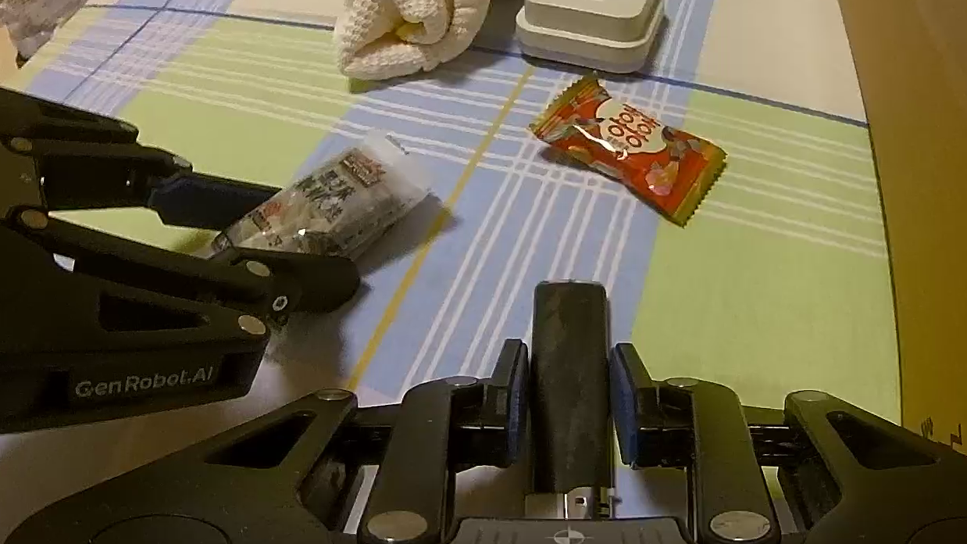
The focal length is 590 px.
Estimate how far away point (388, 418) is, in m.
0.09
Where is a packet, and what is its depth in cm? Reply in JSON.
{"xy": [336, 201], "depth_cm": 18.5}
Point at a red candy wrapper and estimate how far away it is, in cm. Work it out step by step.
Location: (633, 154)
Edge pixels: (552, 102), (708, 192)
Apparent size = sqrt((708 - 552)**2 + (192 - 102)**2) = 180 px
True size ~ 7.0 cm
Distance from the camera = focal length * true size / apparent size = 590 * 7.0 / 180 = 22.9 cm
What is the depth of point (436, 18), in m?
0.24
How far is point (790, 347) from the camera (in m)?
0.18
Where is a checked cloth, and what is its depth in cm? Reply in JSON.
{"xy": [765, 271], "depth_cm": 19.7}
